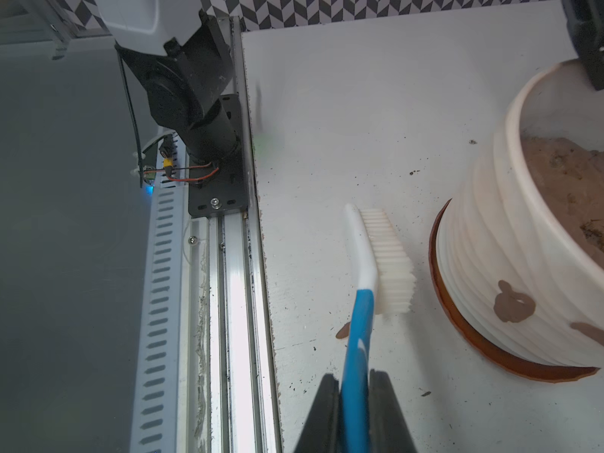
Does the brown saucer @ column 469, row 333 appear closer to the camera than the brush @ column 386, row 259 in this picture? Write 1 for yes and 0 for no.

0

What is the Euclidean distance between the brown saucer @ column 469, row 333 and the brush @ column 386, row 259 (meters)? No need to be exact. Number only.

0.17

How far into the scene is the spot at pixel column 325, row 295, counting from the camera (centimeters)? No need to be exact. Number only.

27

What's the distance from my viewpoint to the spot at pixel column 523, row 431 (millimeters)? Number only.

206

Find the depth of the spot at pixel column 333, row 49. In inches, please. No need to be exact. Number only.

18

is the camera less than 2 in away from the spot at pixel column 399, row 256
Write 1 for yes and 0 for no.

0

